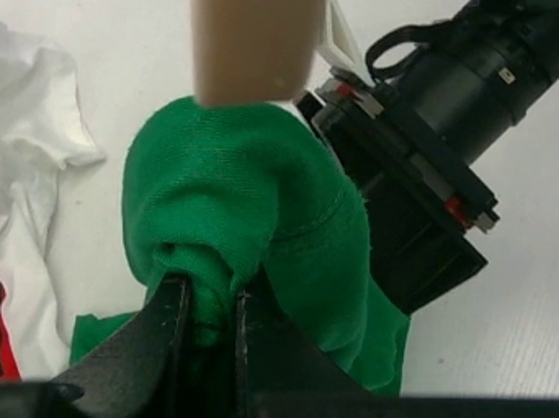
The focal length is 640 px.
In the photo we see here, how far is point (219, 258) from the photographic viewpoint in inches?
4.94

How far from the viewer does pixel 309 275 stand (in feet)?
0.514

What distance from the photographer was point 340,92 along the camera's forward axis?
28.3 cm

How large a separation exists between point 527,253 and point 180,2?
416mm

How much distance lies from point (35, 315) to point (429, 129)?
35.0 cm

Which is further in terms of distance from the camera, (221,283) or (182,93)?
(182,93)

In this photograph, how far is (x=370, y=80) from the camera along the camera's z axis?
0.285m

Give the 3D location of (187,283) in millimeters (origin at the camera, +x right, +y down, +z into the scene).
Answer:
(-18, 15, 125)

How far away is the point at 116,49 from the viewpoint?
0.634m

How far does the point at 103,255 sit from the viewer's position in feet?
1.760

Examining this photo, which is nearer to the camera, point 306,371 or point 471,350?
point 306,371

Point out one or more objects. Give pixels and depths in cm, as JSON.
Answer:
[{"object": "green cloth", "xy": [259, 208], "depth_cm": 12.8}]

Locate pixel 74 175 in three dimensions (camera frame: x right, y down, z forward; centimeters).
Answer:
(-18.7, -3.1, 57.1)

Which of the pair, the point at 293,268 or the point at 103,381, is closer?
the point at 103,381

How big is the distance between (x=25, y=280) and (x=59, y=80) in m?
0.211

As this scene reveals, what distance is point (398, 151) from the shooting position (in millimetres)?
277

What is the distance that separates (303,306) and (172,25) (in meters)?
0.538

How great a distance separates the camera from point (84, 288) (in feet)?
1.721
